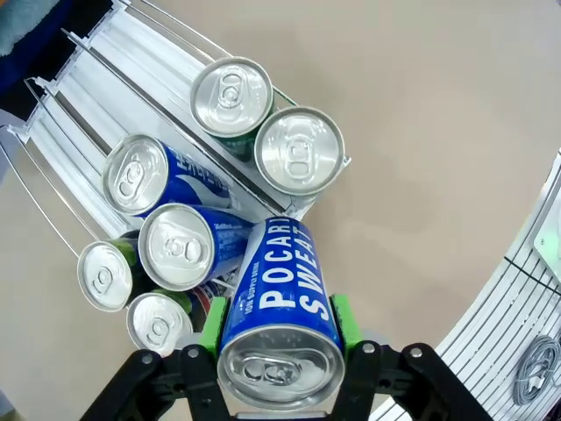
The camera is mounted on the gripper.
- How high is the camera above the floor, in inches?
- The camera is 12.6in above the floor.
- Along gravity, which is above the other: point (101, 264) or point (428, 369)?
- Of point (101, 264) and point (428, 369), point (428, 369) is higher.
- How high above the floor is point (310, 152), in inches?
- Point (310, 152) is 5.5in above the floor.
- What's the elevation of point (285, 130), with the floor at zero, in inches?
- Point (285, 130) is 5.5in above the floor.
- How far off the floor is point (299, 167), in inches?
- Point (299, 167) is 5.5in above the floor.
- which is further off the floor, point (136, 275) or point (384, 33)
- The one that's higher is point (136, 275).
